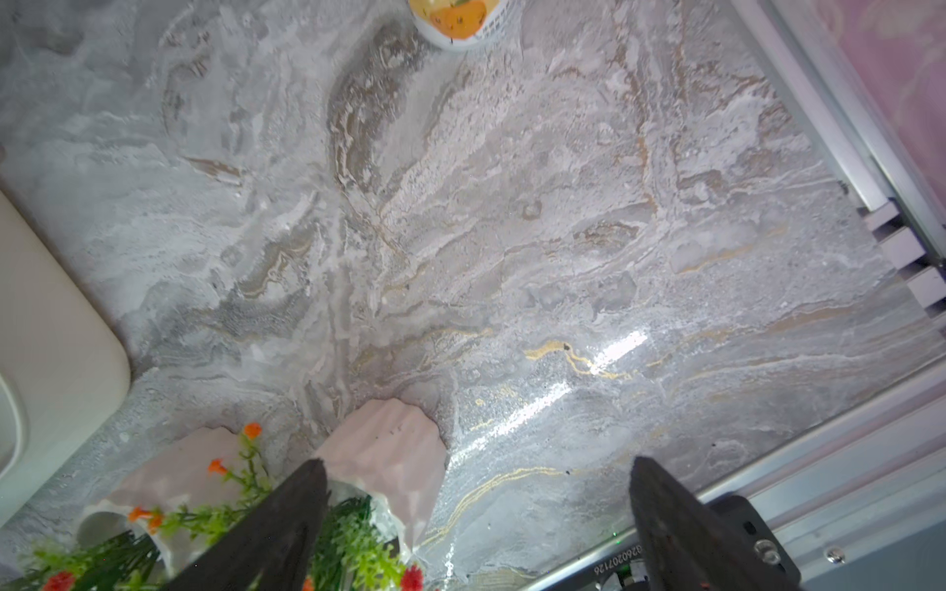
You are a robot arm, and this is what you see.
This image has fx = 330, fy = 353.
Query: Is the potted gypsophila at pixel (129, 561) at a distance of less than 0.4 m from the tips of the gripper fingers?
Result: yep
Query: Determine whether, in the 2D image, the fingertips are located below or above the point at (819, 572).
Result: above
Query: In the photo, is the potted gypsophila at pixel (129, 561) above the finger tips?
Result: nope
